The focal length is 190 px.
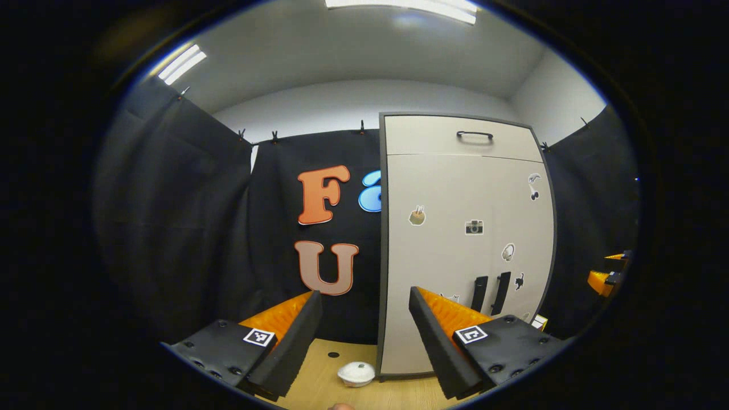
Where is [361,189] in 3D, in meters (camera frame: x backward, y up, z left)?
(-0.931, 0.105, 0.006)

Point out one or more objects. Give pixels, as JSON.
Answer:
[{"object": "drawer handle", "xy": [475, 134]}, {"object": "cabinet", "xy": [464, 238]}, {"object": "small white lidded bowl", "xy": [356, 372]}]

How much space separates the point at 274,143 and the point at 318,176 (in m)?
0.451

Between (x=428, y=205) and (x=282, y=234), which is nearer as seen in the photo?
(x=428, y=205)

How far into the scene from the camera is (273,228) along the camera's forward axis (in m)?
0.920

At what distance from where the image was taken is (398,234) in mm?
516

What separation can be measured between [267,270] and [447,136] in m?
1.113

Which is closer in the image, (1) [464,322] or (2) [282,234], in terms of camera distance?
(1) [464,322]

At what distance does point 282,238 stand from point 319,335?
68.3 centimetres

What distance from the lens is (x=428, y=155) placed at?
527 millimetres

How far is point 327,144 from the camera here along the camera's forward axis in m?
1.016

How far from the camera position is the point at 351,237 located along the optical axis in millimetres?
875

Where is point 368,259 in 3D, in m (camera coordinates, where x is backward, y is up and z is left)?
(-0.847, -0.289, -0.027)

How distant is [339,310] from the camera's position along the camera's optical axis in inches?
31.83

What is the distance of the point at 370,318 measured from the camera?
793mm

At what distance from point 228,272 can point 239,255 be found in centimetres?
13.7

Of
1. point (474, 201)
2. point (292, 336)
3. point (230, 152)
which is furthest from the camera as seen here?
point (230, 152)

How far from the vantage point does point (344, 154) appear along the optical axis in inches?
39.18
